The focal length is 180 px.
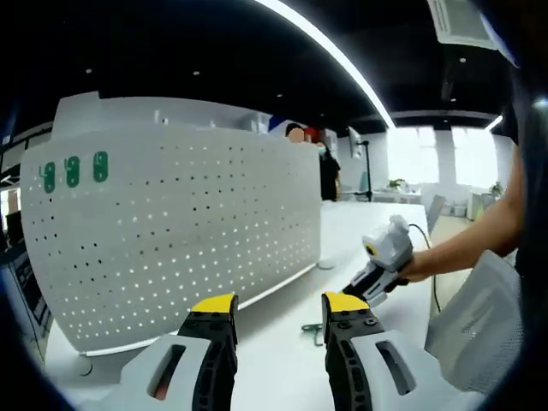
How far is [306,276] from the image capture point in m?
0.482

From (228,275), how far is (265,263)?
9.6 cm

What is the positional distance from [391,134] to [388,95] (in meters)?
1.713

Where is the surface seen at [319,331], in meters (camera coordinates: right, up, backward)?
(0.078, -0.221, -0.270)

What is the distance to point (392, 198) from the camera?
2.990m

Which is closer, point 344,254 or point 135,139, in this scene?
point 135,139

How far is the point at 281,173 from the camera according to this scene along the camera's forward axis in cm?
41.2

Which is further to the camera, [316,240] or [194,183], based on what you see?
[316,240]

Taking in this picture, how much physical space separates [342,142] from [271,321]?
18.895 feet

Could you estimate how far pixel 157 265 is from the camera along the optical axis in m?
0.236

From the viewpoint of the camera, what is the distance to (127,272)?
197 millimetres

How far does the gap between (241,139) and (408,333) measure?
1.600 ft

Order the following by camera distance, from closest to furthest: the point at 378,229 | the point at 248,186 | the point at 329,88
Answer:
1. the point at 378,229
2. the point at 248,186
3. the point at 329,88

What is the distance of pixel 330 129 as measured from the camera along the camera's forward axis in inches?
193.06

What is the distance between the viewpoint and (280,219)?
0.422 metres

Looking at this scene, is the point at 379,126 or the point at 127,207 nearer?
the point at 127,207

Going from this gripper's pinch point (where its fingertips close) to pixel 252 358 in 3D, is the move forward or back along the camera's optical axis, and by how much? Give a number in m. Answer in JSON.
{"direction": "forward", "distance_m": 0.094}

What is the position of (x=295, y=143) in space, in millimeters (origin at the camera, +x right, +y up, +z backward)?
(48, 170, -441)

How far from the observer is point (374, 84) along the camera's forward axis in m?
2.563

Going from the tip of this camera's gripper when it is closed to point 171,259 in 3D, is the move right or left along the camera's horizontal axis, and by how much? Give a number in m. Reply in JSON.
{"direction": "left", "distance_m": 0.169}

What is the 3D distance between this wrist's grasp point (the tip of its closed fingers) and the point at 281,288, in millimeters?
344

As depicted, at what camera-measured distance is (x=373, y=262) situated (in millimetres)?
290

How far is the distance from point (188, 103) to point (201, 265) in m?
3.061

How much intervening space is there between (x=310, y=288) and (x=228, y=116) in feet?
10.667

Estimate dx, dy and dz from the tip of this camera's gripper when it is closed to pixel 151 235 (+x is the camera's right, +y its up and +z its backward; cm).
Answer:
(-18.9, 1.1, -10.5)

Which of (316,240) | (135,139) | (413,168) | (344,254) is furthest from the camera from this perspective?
(413,168)

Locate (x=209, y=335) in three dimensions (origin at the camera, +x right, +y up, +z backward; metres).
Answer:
(-0.029, -0.054, -0.061)
